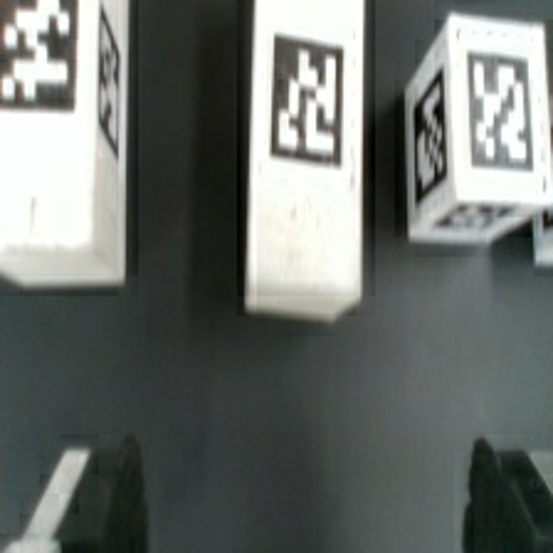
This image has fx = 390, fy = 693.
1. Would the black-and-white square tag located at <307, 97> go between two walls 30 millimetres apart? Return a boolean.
True
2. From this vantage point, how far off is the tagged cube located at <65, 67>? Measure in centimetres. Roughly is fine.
~10 centimetres.
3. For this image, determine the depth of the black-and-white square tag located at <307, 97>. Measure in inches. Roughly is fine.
~4 inches.
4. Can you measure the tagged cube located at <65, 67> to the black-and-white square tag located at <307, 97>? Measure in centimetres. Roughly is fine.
~6 centimetres.
